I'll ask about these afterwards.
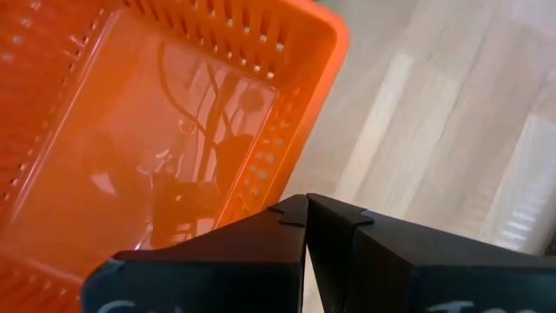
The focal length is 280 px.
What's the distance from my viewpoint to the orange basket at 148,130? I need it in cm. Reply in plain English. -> Depth: 15.1 cm.
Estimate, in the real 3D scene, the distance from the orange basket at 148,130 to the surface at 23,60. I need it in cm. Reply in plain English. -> Looks like 6.1 cm.
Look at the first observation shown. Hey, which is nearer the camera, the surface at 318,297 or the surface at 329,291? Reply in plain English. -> The surface at 329,291, I think.
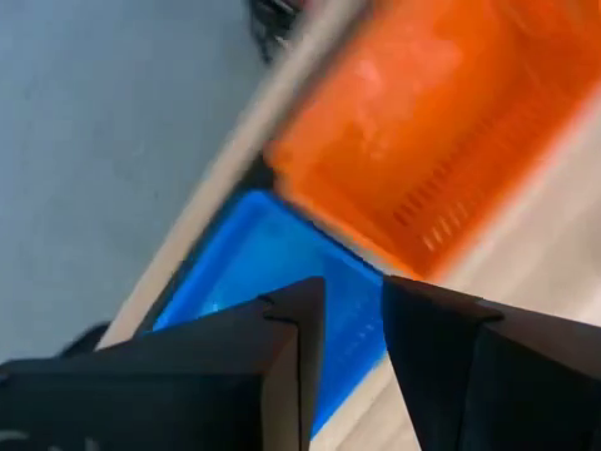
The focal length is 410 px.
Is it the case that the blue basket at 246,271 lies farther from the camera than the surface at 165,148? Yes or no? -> no
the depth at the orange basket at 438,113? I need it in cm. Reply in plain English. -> Somewhere near 26.1 cm.
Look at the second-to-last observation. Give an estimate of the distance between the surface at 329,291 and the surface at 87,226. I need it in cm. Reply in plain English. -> It comes to 13.7 cm.
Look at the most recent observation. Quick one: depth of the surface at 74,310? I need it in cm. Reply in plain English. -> Roughly 108.5 cm.
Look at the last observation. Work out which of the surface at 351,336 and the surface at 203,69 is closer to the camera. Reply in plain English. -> The surface at 351,336 is nearer the lens.
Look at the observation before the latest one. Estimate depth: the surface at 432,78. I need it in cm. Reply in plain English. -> That's 16.8 cm.
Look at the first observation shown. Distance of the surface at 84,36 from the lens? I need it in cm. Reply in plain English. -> Depth: 14.7 cm.
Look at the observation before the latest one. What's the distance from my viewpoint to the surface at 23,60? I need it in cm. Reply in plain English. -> 12.9 cm from the camera.
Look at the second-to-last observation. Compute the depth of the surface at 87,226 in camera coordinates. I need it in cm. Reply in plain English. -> It's about 14.8 cm away.
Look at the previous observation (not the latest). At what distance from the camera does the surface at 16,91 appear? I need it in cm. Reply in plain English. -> It's roughly 13.1 cm from the lens.
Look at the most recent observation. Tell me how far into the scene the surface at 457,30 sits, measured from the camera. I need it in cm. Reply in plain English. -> That's 25.1 cm.
